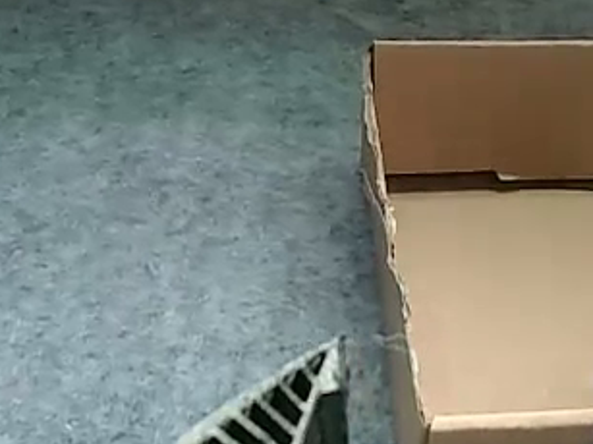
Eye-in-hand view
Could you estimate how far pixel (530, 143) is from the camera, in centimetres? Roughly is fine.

32 cm.

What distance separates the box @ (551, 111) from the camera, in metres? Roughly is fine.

0.31 m.

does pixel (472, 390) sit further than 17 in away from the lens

No.

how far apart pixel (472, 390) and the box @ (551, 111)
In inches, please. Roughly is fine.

4 in.

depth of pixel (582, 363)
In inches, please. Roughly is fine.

11 in.

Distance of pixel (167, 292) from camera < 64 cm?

Yes.

